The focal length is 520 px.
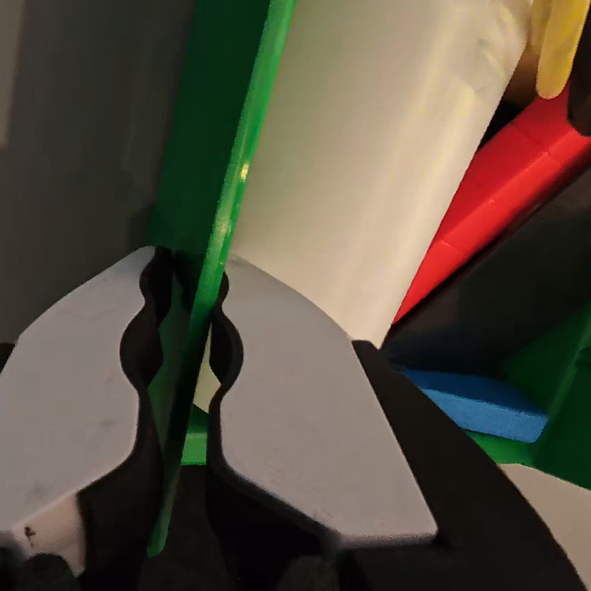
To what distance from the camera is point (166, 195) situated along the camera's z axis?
0.156m

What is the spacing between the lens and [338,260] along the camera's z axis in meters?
0.144

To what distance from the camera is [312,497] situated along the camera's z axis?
0.230 feet

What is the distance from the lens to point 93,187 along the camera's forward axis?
0.173 meters

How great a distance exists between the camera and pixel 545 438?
0.258 meters

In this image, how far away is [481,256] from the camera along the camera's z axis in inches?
7.92

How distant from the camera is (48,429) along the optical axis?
7.1cm

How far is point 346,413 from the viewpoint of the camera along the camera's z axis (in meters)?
0.084

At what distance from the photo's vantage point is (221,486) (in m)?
0.072
